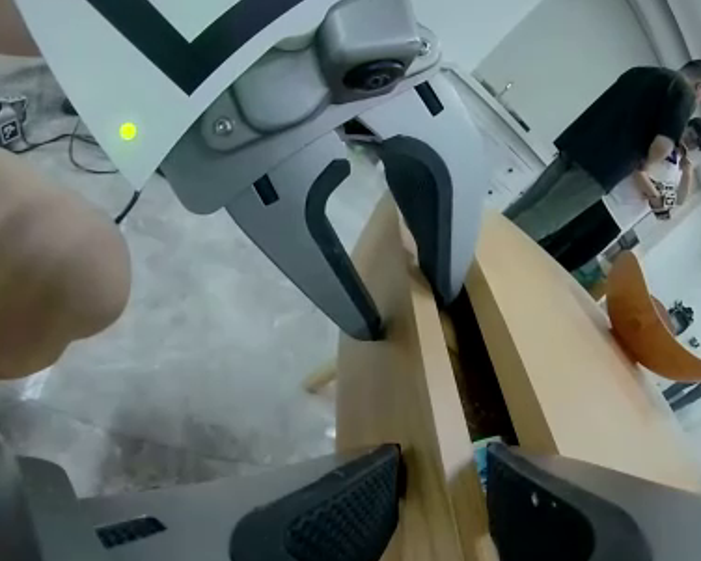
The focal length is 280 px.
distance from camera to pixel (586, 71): 1560 millimetres.
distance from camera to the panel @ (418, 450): 103 millimetres.
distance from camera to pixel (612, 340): 238 millimetres.
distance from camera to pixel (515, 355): 114 millimetres.
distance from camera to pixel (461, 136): 99 millimetres.
